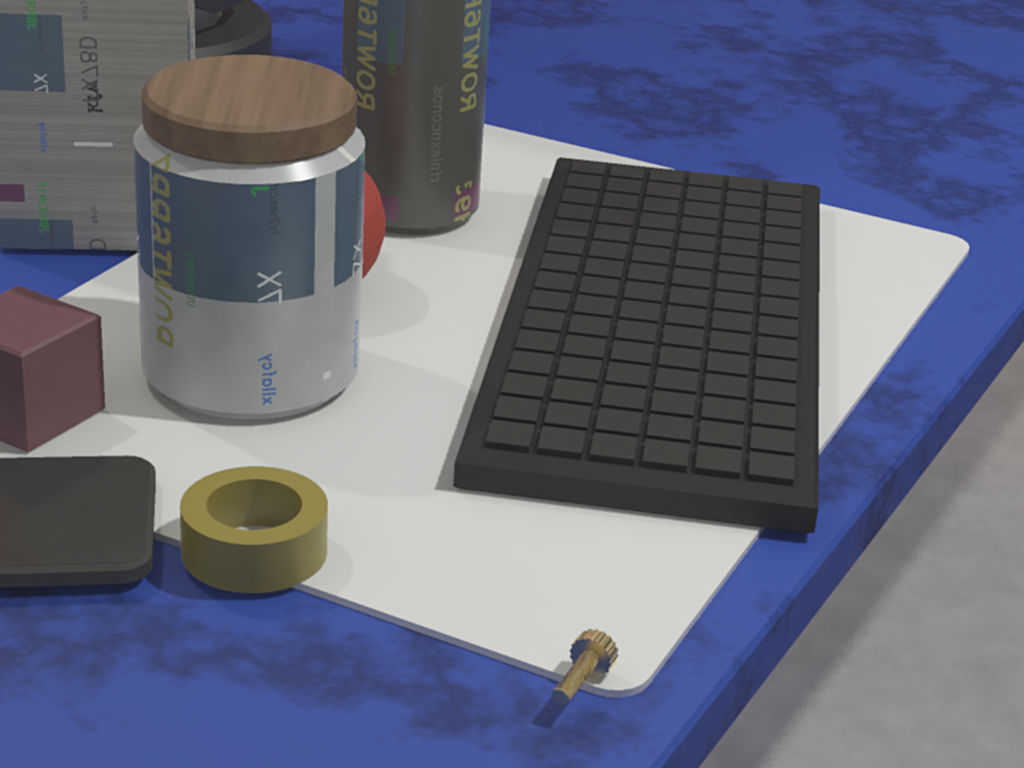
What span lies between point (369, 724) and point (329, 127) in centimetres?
22.4

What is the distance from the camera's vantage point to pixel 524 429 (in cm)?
70.3

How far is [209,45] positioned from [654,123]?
24.2 cm

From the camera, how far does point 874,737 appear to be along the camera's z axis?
1834 mm

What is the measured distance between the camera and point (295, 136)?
679 millimetres

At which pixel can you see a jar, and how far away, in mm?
[249, 234], 688 mm

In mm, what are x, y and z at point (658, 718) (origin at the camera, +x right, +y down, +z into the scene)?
(45, 103, 591)

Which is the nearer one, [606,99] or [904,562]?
[606,99]

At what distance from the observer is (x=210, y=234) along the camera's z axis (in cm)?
68.9

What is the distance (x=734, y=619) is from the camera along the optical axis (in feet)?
2.098

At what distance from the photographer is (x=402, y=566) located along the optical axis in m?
0.650

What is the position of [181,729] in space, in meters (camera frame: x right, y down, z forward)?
(-0.098, 0.103, 0.572)

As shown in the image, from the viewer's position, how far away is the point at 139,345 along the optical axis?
778 millimetres

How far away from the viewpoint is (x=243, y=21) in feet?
3.436

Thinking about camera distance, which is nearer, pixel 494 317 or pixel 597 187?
pixel 494 317

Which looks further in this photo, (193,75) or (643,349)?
(643,349)

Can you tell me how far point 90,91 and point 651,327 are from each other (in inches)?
10.23

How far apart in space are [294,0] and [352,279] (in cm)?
51.8

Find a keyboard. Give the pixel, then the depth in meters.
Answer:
(659, 350), 0.771 meters
